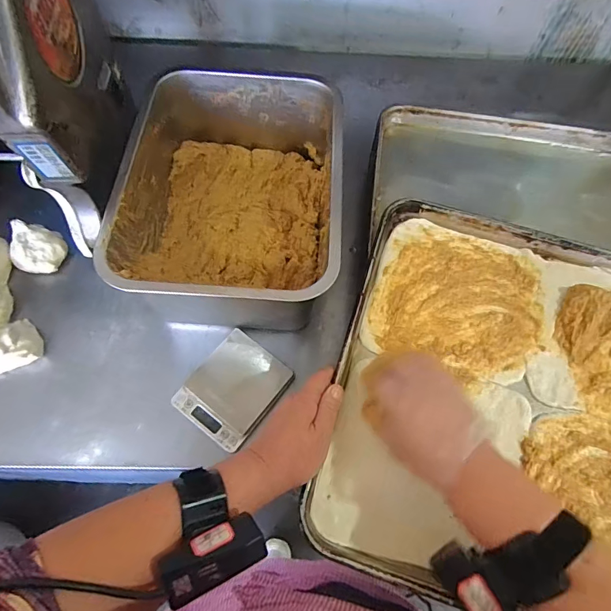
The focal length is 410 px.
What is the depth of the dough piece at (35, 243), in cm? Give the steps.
Edges: (9, 246), (68, 246)
Physical size ≈ 8.4 cm
Size in pixels = 68 - 9 = 59 px
Distance from the camera = focal length * physical size / size in pixels = 410 * 8.4 / 59 = 58.4 cm
